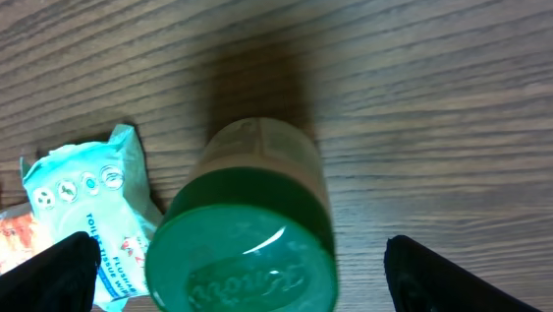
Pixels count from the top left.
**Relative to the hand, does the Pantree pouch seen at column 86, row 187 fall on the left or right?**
left

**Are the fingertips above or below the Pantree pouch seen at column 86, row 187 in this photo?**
below

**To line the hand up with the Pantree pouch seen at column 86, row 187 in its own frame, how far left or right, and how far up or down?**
left 8.9 cm and down 2.8 cm

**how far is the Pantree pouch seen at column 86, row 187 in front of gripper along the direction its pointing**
7.4 cm

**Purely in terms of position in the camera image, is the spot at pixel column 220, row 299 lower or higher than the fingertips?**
lower

